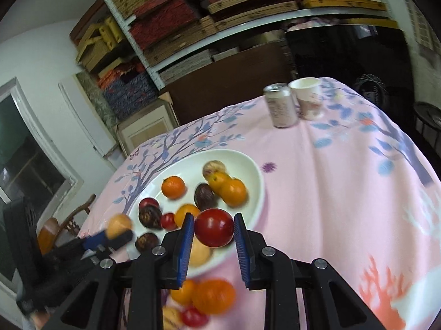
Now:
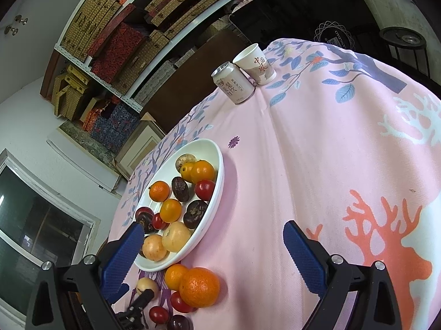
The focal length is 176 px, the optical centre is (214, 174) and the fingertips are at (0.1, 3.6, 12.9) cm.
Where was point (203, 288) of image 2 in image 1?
[221, 298]
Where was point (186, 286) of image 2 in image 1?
[202, 295]
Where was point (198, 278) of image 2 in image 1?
[216, 288]
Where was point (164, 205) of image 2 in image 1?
[184, 209]
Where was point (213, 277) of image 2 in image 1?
[232, 289]
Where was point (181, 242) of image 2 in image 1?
[200, 257]
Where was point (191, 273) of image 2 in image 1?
[208, 284]
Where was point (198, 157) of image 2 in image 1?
[231, 172]
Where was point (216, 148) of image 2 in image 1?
[258, 173]
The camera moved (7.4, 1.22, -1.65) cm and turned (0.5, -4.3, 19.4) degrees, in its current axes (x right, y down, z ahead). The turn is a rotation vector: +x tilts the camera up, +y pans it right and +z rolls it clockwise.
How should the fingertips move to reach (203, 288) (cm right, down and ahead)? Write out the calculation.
Match in image 1: (221, 298)
Lens distortion: too large to triangulate
Depth ≈ 14.4 cm
Right of the camera ≈ -1.0 cm
Down from the camera ≈ 11.2 cm
From the fingertips = (right, down, depth) − fingertips = (-1.0, 11.2, 14.4) − (0.1, 3.6, 12.9) = (-1.1, 7.6, 1.5) cm
Between the fingers? no
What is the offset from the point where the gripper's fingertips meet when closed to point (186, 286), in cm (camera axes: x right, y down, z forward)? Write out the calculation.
Match in image 1: (202, 295)
Lens distortion: too large to triangulate
Depth ≈ 14.9 cm
Right of the camera ≈ -2.8 cm
Down from the camera ≈ 11.3 cm
From the fingertips = (right, down, depth) − fingertips = (-2.8, 11.3, 14.9) − (0.1, 3.6, 12.9) = (-2.9, 7.7, 2.0) cm
Between the fingers? no
